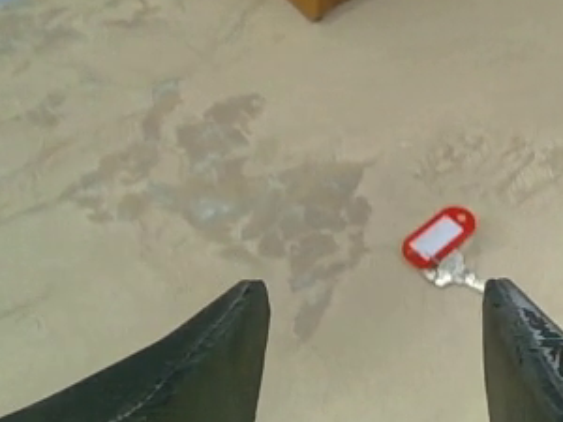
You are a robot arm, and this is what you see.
The estimated depth of the surface at x=241, y=171 from the camera is 44 centimeters.
The estimated depth of the surface at x=38, y=40 from the camera is 52 centimeters.
The estimated depth of the surface at x=509, y=23 from the camera is 50 centimeters.
The estimated depth of the surface at x=201, y=59 from the camera is 50 centimeters.
